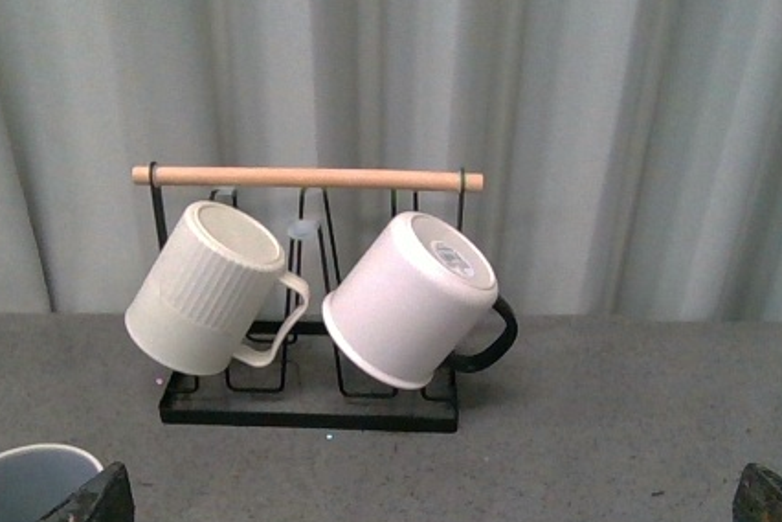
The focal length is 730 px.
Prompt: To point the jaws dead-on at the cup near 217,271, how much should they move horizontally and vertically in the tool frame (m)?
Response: The alignment correction needed for the cup near 217,271 in the gripper's frame is 0.100 metres to the left and 0.139 metres down.

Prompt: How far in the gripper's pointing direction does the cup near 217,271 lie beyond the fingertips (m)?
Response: The remaining forward travel before the fingers are even with the cup near 217,271 is 0.344 metres.

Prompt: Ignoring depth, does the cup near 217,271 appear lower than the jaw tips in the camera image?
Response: No.

